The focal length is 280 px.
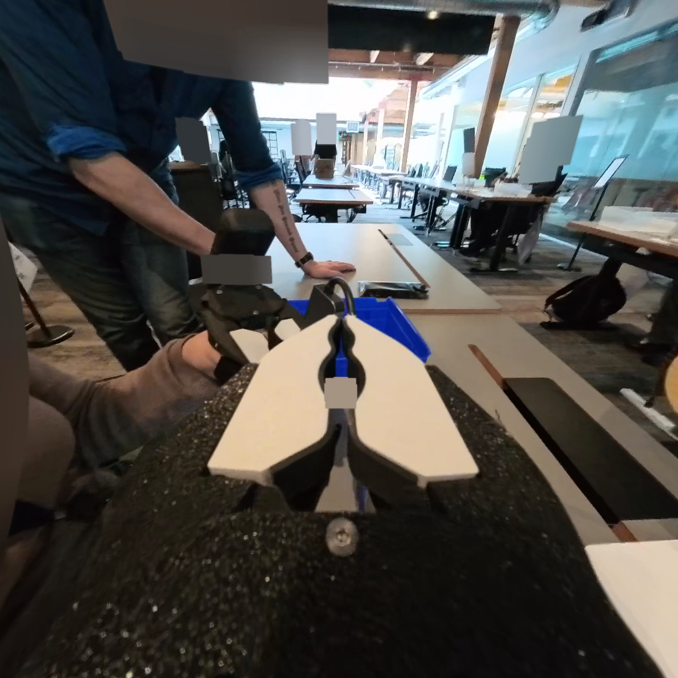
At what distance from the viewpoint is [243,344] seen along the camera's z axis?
243 millimetres

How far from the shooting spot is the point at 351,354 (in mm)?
101

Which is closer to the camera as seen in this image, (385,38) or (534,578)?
(534,578)

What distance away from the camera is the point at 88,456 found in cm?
33.3

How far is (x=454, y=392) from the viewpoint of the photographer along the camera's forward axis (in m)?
0.085

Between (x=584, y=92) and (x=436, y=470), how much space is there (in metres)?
6.525

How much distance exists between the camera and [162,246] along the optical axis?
83.8 centimetres

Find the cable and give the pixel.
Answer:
[345,290]

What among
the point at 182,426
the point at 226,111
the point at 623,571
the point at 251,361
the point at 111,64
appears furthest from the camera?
the point at 226,111

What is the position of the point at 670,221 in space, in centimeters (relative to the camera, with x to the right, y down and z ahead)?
(178.4, -63.0, 153.0)

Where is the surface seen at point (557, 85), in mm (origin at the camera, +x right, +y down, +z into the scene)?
(3539, -4112, 4616)

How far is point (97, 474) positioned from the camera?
1.107 feet

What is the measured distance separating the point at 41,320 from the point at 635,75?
259.28 inches

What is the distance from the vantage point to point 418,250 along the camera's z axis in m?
1.293

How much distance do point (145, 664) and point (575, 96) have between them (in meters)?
6.636

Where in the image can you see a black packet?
[392,290]

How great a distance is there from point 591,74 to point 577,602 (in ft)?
21.633

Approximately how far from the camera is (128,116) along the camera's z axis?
2.018 feet

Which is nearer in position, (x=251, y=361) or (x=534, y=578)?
(x=534, y=578)
